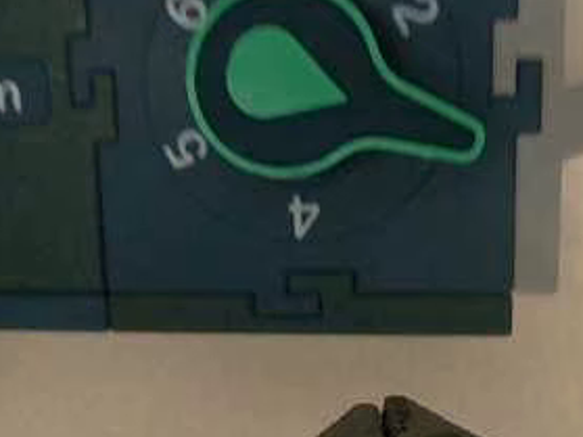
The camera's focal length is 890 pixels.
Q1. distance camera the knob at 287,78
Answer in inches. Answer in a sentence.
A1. Measured from the camera, the knob at 287,78 is 7.3 inches away.

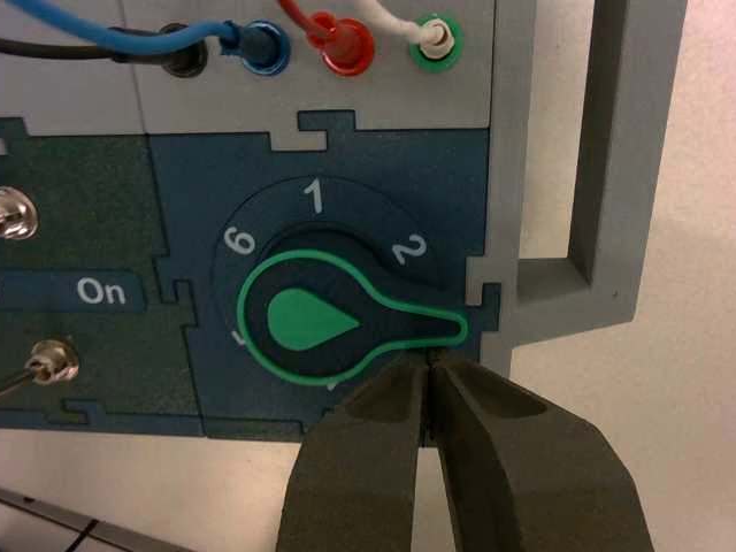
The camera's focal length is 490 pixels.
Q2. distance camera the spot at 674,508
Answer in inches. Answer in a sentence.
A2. Measured from the camera, the spot at 674,508 is 10.8 inches away.

